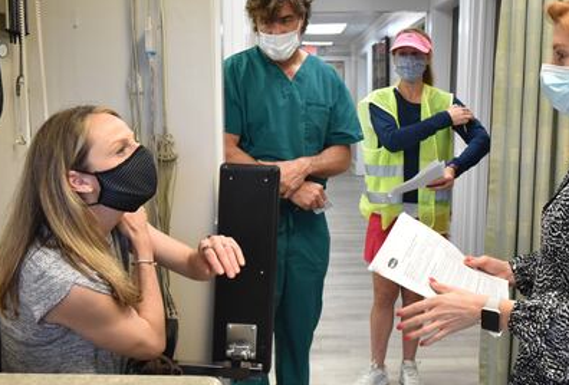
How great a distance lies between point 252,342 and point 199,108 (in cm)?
72

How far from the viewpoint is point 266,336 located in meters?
1.81

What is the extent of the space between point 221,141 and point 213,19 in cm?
38

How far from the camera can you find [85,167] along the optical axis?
4.27ft

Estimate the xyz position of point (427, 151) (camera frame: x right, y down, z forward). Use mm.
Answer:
(635, -182, 2672)

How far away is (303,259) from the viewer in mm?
2096

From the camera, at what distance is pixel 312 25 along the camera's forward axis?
8615 mm

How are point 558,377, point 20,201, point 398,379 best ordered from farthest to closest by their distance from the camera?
point 398,379 → point 20,201 → point 558,377

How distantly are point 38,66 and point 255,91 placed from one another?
0.68m

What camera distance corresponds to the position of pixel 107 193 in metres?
1.31

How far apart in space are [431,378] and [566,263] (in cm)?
185

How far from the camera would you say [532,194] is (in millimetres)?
1899

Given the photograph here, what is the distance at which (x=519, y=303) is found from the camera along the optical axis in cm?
112

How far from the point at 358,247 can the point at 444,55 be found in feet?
6.03

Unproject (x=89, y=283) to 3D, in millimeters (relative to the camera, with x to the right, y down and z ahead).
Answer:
(-389, 183, 1214)

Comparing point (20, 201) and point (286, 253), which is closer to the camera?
point (20, 201)

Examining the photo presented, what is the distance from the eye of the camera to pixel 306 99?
2.08m

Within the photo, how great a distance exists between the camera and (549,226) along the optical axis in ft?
3.84

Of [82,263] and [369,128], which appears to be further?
[369,128]

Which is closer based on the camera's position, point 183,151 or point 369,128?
point 183,151

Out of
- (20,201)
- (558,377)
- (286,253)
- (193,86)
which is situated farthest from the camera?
(286,253)

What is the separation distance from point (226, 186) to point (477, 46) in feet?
9.92

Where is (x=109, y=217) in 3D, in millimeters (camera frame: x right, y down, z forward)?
(-397, 57, 1382)
